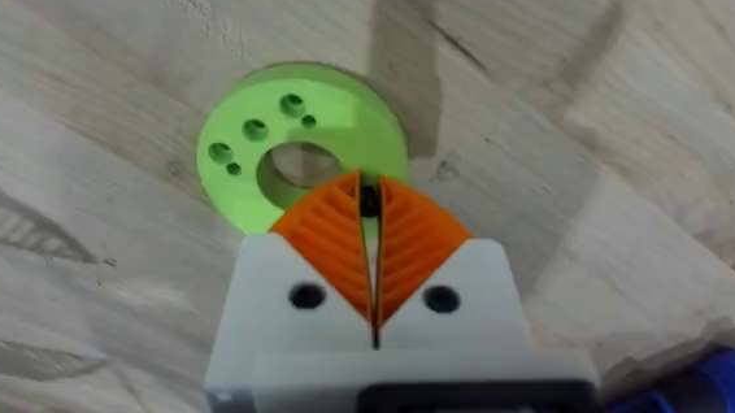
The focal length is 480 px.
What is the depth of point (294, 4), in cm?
17.7
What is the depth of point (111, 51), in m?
0.192
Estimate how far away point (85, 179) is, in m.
0.231
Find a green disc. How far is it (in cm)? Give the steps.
Pixel: (296, 101)
Edge pixels: (200, 173), (385, 105)
Size in the image = √((385 − 200)² + (173 − 105)²) = 197 px
True size ≈ 8.4 cm
Depth = focal length × true size / size in the image = 480 × 8.4 / 197 = 20.5 cm
